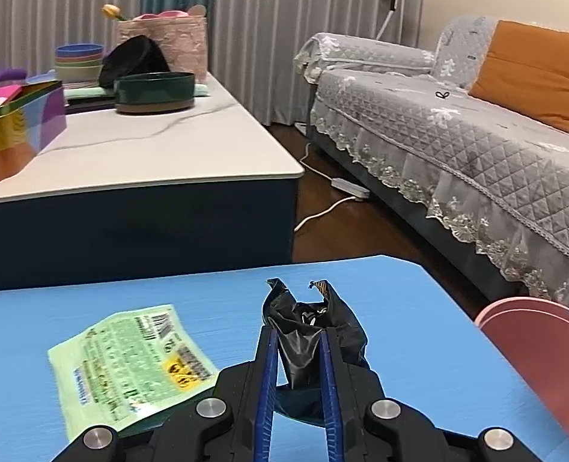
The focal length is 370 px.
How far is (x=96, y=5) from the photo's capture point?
5.076 ft

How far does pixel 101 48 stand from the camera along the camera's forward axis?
27.54 inches

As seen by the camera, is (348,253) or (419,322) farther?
(348,253)

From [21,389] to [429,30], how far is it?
99.08 inches

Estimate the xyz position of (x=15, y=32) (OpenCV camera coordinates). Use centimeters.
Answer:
(-151.8, -112.2, 143.6)

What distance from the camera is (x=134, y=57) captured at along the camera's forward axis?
61.5 cm

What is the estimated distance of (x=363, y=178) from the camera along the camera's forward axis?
4.233 ft

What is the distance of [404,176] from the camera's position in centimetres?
102.3

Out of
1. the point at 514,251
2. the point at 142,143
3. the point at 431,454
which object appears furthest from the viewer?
the point at 514,251

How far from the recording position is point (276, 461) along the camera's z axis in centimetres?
19.4

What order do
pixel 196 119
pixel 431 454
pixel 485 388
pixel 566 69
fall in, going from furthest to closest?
pixel 566 69 → pixel 196 119 → pixel 485 388 → pixel 431 454

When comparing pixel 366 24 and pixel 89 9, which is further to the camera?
pixel 366 24

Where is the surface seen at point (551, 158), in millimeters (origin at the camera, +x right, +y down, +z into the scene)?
(505, -144, 560)

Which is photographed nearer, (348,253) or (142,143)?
(142,143)

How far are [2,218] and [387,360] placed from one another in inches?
14.18

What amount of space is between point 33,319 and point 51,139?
257 mm

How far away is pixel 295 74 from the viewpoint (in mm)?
2090

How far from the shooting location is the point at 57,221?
287 mm

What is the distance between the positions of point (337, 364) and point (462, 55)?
1904 mm

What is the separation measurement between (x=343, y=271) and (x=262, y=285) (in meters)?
0.09

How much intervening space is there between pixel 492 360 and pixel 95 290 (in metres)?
0.37

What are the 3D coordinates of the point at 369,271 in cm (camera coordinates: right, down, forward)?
(8.9, 4.2, 38.3)

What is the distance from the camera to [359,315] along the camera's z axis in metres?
0.32
